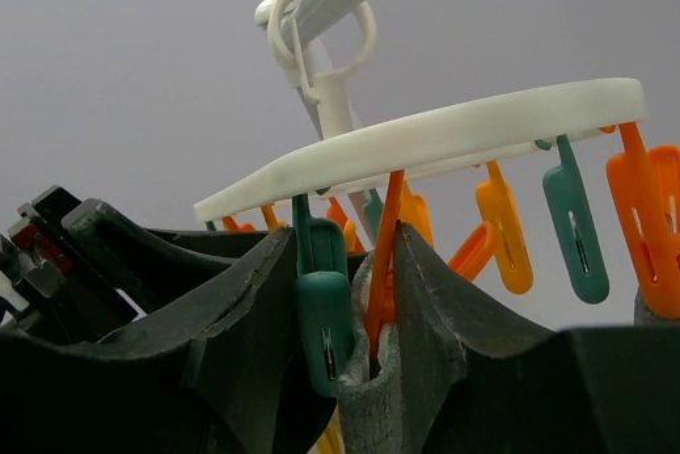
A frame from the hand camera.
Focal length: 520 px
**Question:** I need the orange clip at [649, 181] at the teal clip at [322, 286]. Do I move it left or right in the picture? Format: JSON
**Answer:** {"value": "left"}

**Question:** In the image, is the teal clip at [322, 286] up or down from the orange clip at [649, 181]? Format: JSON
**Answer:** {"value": "down"}

